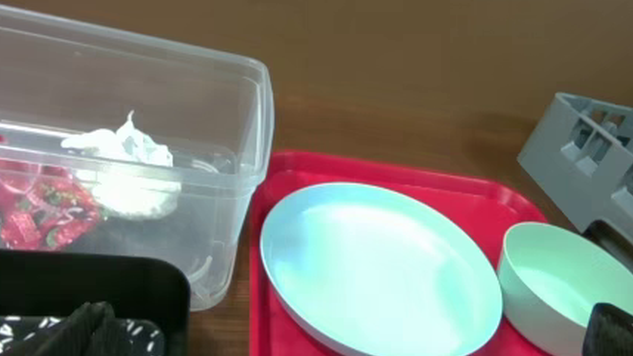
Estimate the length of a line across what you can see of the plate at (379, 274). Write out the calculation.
Actual size ≈ 17.5 cm
Opposite edges: (267, 273), (493, 273)
Size in pixels = 493 - 267 = 226 px
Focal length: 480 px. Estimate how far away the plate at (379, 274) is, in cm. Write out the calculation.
Distance from the camera = focal length × actual size / size in pixels = 480 × 17.5 / 226 = 37.2 cm
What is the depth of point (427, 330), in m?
0.33
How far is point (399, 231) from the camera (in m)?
0.42
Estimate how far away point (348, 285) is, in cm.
35.0
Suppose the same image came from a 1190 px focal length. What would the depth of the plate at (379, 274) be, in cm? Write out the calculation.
Distance from the camera = focal length × actual size / size in pixels = 1190 × 17.5 / 226 = 92.1 cm
